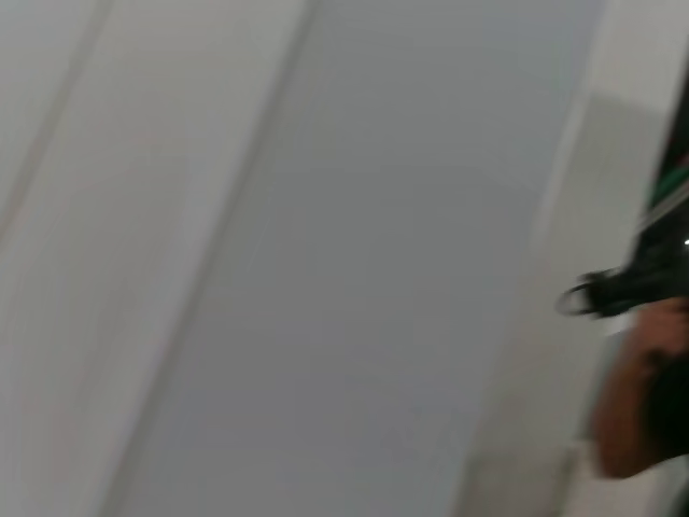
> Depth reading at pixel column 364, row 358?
77.8 centimetres
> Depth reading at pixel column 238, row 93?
69.1 centimetres
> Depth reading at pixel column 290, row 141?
78.1 centimetres
